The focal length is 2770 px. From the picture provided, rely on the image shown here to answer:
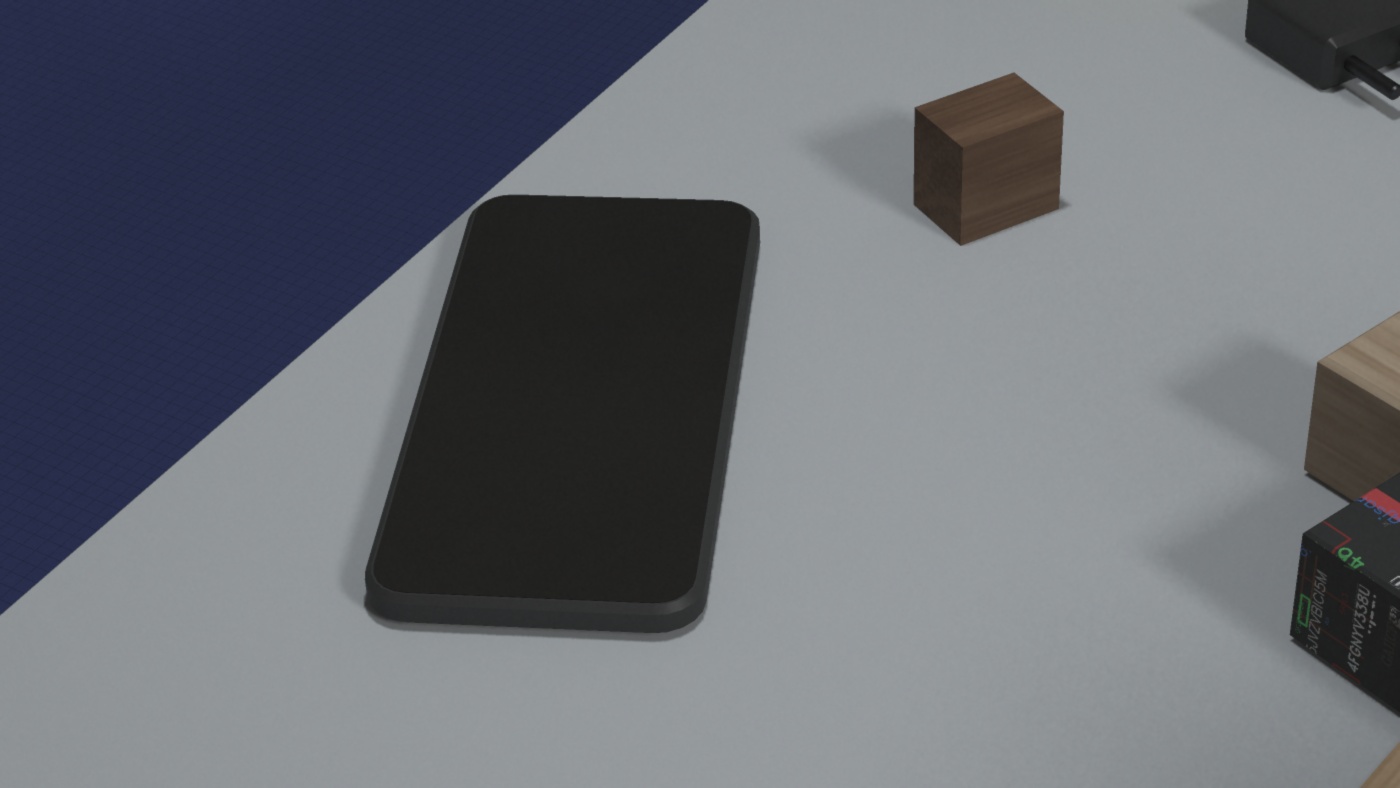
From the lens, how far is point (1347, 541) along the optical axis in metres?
0.546

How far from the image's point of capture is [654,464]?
0.607 metres

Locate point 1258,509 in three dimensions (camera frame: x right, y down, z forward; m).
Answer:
(0.121, 0.025, 0.600)

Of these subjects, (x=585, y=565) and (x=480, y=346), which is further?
(x=480, y=346)

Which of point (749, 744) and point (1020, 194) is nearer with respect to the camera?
point (749, 744)

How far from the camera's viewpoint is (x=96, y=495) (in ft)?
6.278

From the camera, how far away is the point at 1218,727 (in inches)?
21.62

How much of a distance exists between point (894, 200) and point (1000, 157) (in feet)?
0.119

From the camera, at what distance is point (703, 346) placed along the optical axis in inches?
25.16

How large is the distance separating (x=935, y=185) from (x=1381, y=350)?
133 mm

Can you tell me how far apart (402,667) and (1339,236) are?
0.259 m

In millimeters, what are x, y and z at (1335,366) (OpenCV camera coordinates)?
(134, -6, 586)

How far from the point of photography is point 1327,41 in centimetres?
71.8

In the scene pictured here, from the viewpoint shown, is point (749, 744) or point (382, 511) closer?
point (749, 744)

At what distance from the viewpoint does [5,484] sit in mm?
1927

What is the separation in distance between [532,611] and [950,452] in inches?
4.16

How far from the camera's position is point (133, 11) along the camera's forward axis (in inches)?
95.51
